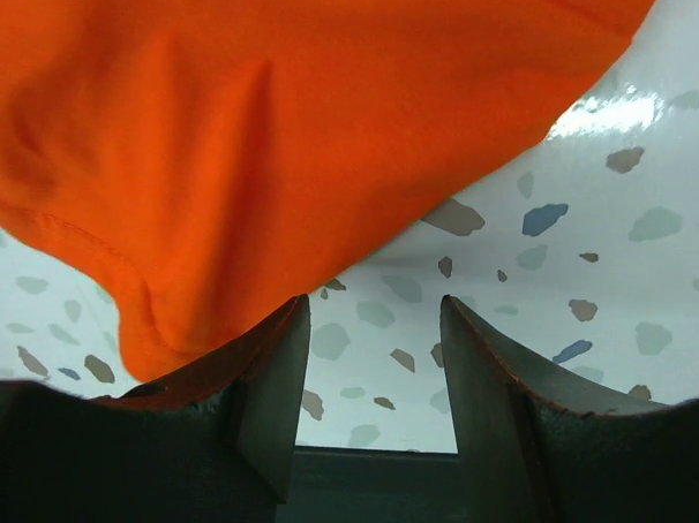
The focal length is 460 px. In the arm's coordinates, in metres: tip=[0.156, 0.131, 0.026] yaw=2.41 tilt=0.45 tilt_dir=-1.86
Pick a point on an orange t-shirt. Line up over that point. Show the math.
Orange t-shirt: at (222, 134)
Where the gripper would land: (387, 274)
Gap right in the image ~ -0.050 m
Gap up in the image ~ 0.053 m
Image right, in the arm's axes = (cos(yaw), sin(yaw)) = (cos(2.41), sin(2.41)) = (-0.744, 0.668)
Image up, in the arm's axes = (-sin(yaw), cos(yaw)) = (-0.668, -0.744)
Move = gap right * image right + gap up * image up = -0.050 * (-0.744, 0.668) + 0.053 * (-0.668, -0.744) = (0.002, -0.073) m
Target = tip + move = (0.156, 0.131) + (0.002, -0.073) = (0.158, 0.058) m
Length of the move = sqrt(0.002**2 + (-0.073)**2) = 0.073 m
Already lined up (within 0.02 m)? 0.073 >= 0.02, so no
